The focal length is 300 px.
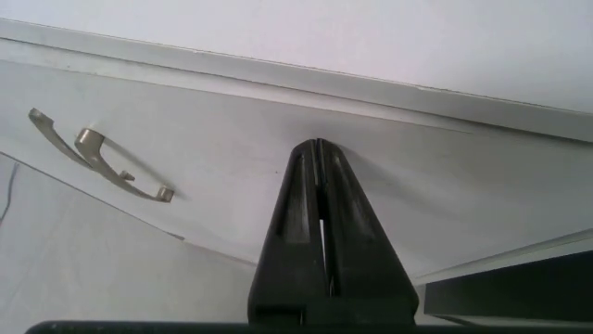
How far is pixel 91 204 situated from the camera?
1063 millimetres

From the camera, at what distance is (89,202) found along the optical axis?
1065mm

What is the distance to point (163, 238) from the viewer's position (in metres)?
1.003

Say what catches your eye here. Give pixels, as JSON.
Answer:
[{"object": "door panel", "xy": [445, 204]}]
